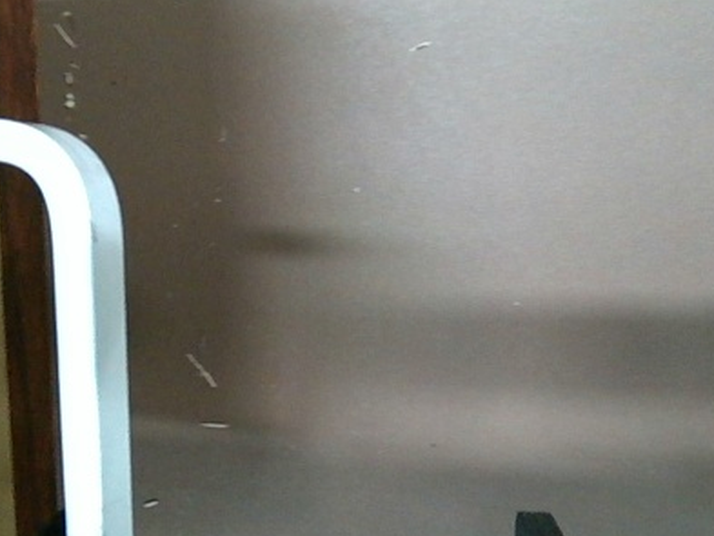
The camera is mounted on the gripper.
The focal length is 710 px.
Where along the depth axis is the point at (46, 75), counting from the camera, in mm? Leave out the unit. 278
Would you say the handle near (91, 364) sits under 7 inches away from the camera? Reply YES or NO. YES
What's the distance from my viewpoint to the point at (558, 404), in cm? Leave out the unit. 26
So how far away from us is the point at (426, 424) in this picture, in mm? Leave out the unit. 268
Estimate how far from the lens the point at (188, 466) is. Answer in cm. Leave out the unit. 29
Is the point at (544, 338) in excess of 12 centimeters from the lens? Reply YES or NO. YES
